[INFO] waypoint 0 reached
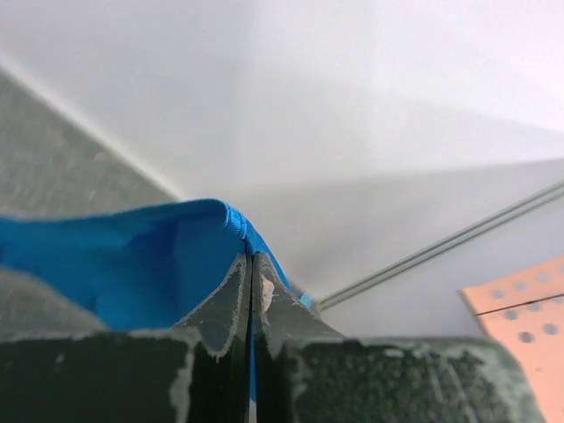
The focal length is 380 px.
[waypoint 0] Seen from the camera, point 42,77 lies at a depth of 0.734 m.
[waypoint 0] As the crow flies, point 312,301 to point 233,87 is 0.742 m.
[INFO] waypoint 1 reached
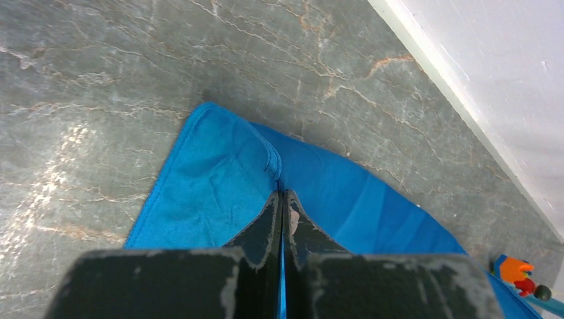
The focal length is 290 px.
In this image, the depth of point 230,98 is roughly 0.257 m.
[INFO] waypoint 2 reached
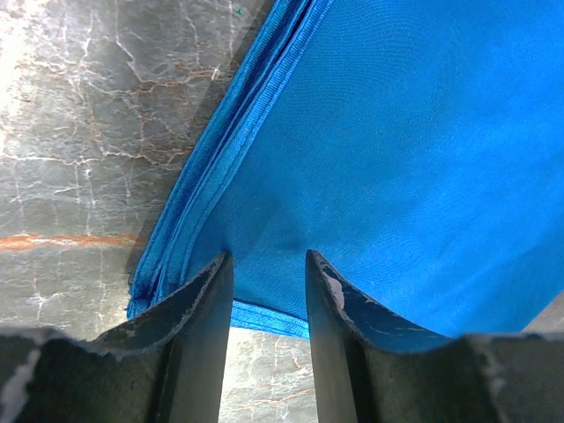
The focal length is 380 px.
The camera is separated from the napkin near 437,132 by 0.153 m.
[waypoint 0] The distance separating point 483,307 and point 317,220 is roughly 0.457 m.
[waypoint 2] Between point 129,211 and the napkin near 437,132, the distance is 0.121 m.
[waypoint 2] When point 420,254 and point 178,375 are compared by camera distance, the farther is point 420,254.
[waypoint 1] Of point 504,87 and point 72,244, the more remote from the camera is point 504,87.
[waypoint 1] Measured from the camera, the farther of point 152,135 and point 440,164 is point 440,164.
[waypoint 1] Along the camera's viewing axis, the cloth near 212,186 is 0.254 m out.
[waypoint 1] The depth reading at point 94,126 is 0.211 m.
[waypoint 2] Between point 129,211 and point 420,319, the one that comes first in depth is point 129,211.
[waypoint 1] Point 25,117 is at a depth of 0.192 m.
